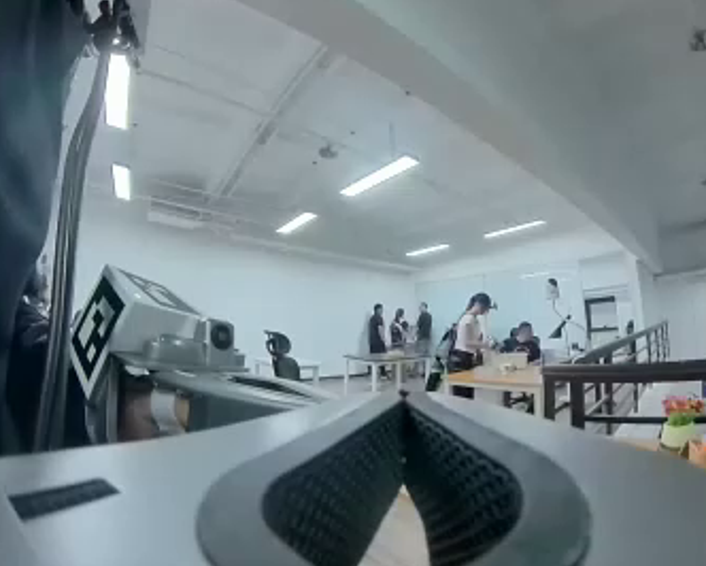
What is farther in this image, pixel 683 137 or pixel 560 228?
pixel 560 228

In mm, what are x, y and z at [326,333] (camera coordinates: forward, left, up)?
(7192, 595, -1105)

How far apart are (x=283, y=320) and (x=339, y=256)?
1821mm

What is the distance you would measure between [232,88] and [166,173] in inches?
111.91

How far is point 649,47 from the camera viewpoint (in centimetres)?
163.2

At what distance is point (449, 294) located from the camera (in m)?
7.085

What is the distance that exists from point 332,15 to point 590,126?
108.77 inches

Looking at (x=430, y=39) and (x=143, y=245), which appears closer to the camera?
(x=430, y=39)

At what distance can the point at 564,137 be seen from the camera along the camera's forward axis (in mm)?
1766

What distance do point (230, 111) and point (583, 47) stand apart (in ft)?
12.323

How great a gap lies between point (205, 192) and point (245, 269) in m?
1.722

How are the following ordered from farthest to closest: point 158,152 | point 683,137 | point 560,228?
point 560,228 > point 158,152 > point 683,137

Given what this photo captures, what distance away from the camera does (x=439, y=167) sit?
176.53 inches

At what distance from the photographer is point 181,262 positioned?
5888 mm

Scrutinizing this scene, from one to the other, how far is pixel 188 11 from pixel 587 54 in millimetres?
3481

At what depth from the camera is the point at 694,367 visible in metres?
0.847

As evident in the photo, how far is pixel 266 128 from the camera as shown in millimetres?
3638

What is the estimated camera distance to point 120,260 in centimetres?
530.5

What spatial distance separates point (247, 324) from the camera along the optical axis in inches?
252.13

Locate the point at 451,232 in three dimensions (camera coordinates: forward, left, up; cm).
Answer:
(709.0, -227.1, 114.1)

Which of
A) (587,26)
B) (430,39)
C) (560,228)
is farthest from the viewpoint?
(560,228)

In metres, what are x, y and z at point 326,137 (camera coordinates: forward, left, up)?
(3.967, 0.392, 1.893)
